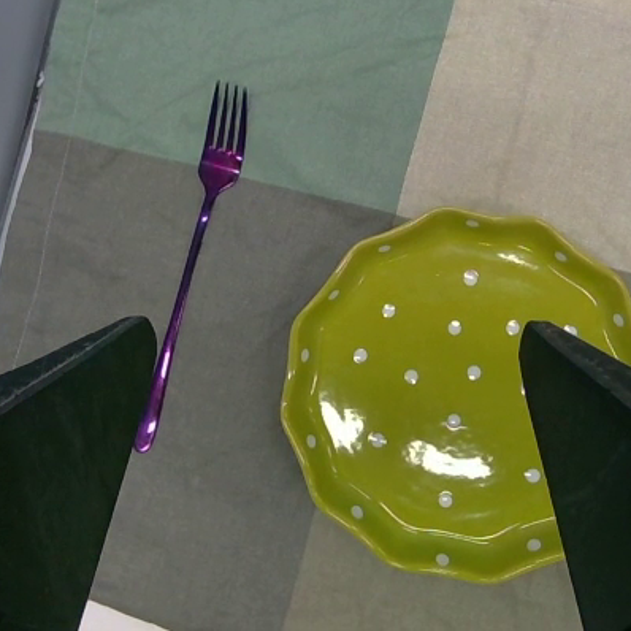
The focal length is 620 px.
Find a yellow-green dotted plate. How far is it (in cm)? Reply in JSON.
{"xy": [462, 409], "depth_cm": 33.2}
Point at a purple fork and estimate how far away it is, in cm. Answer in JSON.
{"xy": [221, 167], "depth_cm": 34.9}
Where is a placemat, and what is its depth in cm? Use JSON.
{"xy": [305, 45], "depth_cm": 34.7}
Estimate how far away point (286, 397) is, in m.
0.327
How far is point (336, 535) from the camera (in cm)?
33.8
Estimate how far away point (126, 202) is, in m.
0.351
